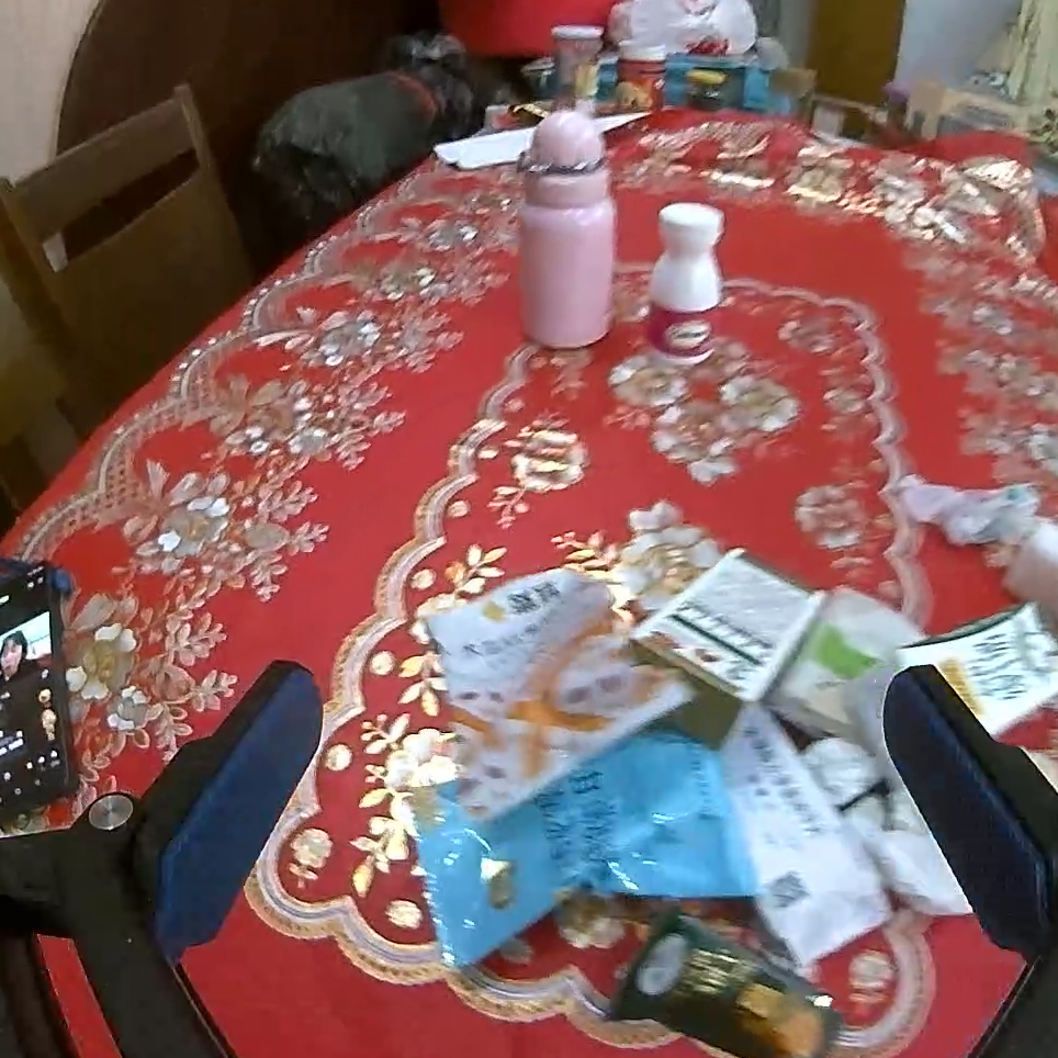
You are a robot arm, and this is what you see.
How far back from the lens is the white snack wrapper at x=552, y=688 (inches)?
8.6

What gripper opening do I need for the pink flask (inches)?
2.6

Tell which is farther away: the blue wrapper at x=578, y=841 or the white bottle.
white bottle

Who's farther from the camera here, the dark green packet or the small carton?
small carton

Is the red patterned tablecloth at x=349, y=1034 or the pink flask the nearer one?
red patterned tablecloth

